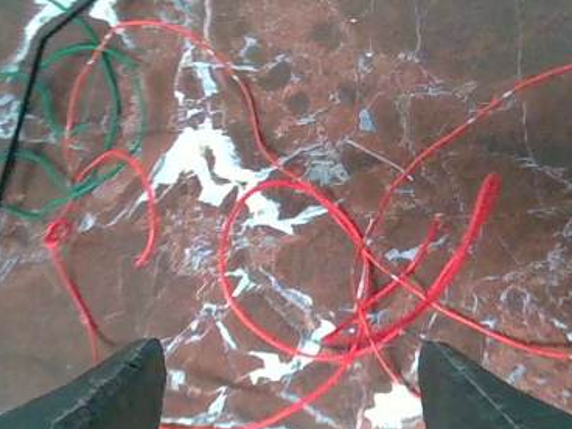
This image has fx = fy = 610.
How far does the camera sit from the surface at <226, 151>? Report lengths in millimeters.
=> 257
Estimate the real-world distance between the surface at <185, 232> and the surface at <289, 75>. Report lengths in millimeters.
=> 78
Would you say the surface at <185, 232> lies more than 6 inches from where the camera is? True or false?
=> true
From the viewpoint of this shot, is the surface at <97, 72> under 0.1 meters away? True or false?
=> false
